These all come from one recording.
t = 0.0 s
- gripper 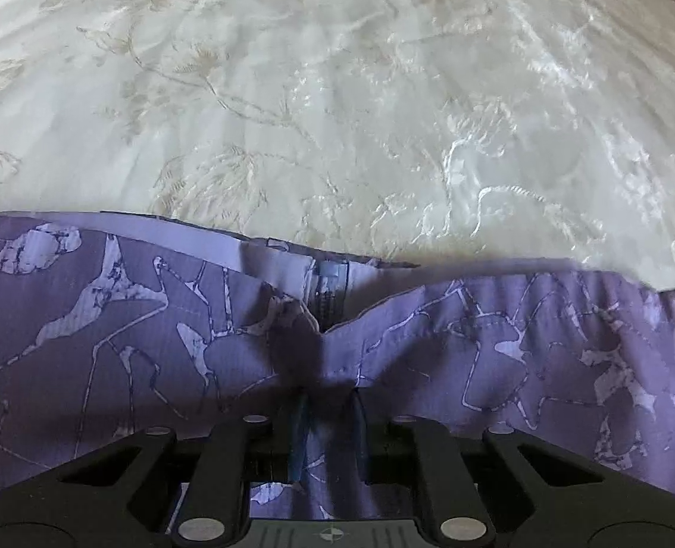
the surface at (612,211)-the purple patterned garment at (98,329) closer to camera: The purple patterned garment at (98,329).
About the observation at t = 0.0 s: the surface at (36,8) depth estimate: 22.8 centimetres.
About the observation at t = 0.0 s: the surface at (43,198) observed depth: 17.3 centimetres.
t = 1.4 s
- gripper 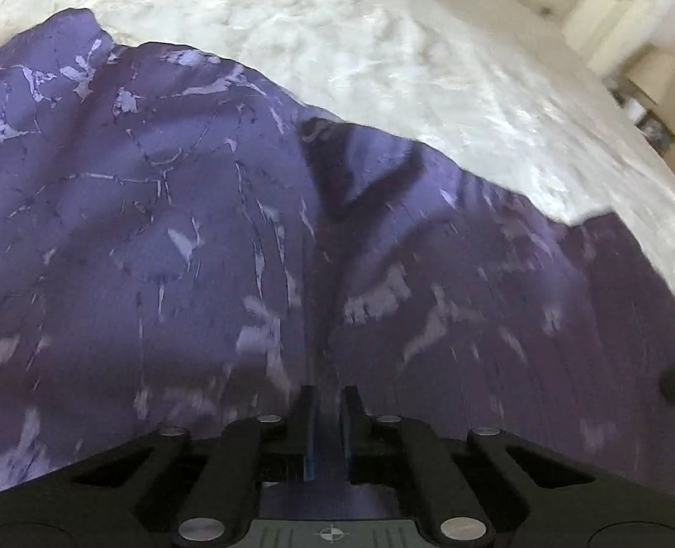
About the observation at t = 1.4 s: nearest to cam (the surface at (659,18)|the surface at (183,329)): The surface at (183,329).
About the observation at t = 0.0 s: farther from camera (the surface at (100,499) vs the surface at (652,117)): The surface at (652,117).
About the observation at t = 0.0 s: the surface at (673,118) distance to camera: 33.6 centimetres.
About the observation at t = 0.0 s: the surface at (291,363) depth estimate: 14.4 centimetres.
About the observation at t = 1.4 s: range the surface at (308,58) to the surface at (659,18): 179.3 centimetres.
